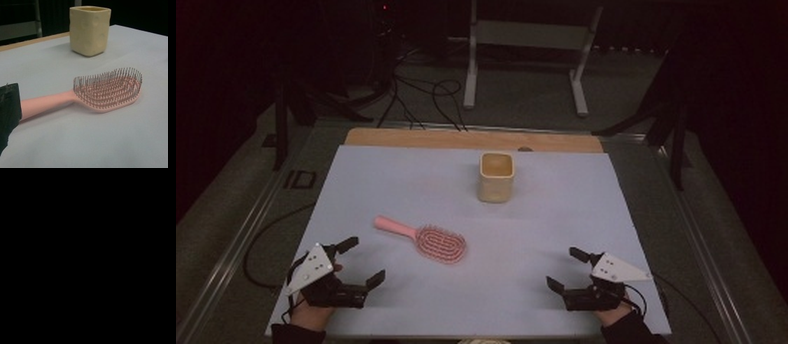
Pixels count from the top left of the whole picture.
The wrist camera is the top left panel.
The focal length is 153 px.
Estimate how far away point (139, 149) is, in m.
0.179
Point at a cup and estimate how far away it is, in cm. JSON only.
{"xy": [89, 29], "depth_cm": 35.1}
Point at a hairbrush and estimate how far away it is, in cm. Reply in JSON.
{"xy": [101, 92], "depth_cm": 24.6}
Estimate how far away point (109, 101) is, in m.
0.234
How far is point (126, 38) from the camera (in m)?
0.549
